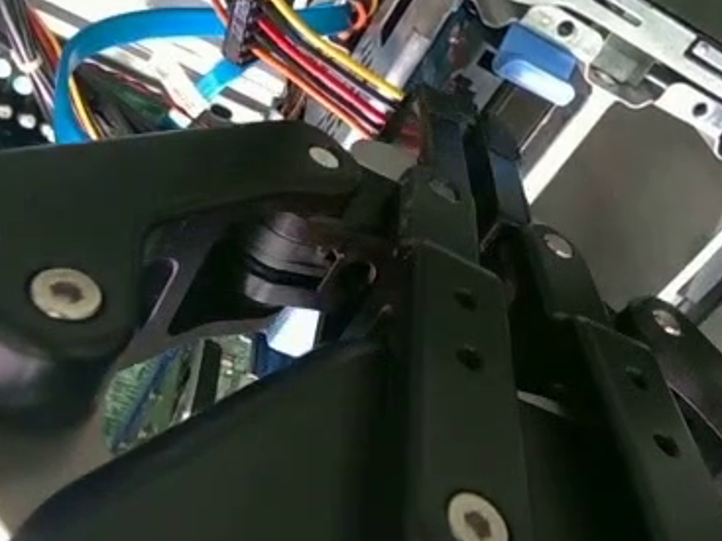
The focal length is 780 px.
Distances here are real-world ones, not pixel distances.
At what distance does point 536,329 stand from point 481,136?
0.170 ft

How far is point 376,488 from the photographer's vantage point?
0.07 meters

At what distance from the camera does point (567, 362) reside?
0.10 meters

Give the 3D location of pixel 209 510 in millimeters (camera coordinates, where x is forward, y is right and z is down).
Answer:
(65, -12, 19)

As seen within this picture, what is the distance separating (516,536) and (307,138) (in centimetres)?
6.6

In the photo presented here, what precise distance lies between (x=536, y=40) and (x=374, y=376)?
0.09 m

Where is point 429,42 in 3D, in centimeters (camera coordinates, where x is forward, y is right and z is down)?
(16.1, 1.5, -4.8)

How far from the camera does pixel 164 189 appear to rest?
0.09 meters

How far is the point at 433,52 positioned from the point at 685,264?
0.07 meters

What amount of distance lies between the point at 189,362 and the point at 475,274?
281 mm

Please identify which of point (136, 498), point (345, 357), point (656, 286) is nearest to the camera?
point (136, 498)

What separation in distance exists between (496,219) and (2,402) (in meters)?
0.08

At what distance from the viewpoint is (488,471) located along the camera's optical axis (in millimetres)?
70

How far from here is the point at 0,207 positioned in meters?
0.08

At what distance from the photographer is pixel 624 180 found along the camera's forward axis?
0.24 m

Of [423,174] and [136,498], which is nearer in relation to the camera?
[136,498]

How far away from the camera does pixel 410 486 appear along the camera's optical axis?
0.215ft

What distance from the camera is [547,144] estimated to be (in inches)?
6.65

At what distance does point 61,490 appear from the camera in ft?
0.21

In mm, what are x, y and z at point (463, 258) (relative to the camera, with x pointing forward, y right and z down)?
(99, 13, -2)

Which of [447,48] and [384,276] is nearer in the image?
[384,276]

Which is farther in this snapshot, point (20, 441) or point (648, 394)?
point (648, 394)

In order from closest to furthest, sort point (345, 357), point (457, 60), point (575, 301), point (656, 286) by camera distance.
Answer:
point (345, 357)
point (575, 301)
point (457, 60)
point (656, 286)
